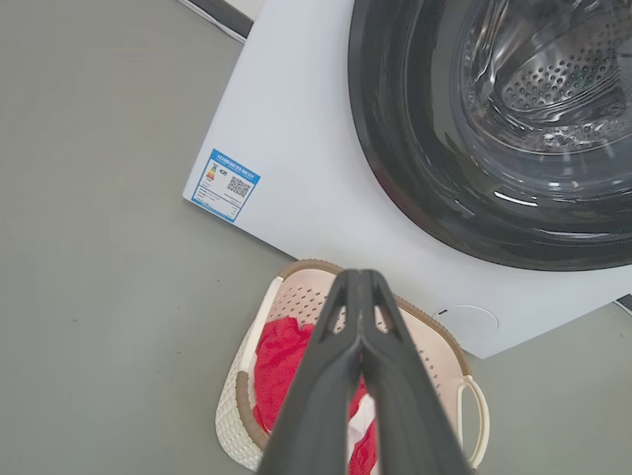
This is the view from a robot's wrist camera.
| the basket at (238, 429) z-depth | 40.4 cm. |
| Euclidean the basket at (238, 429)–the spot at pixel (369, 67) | 40.5 cm. |
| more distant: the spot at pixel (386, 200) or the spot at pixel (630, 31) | The spot at pixel (386, 200). |
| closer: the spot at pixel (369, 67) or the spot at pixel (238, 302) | The spot at pixel (369, 67). |
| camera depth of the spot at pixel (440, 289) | 63.6 cm. |
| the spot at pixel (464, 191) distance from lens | 48.7 cm. |
